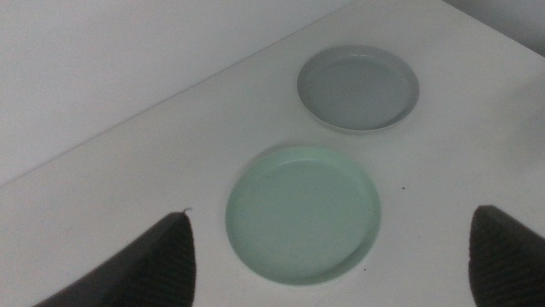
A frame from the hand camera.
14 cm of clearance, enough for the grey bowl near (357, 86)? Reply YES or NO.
NO
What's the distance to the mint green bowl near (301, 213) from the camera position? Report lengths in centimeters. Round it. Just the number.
57
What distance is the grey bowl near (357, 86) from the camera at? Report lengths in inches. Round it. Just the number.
29
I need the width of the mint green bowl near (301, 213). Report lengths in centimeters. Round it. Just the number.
19
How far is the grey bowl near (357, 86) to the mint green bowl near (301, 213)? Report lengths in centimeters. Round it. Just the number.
25
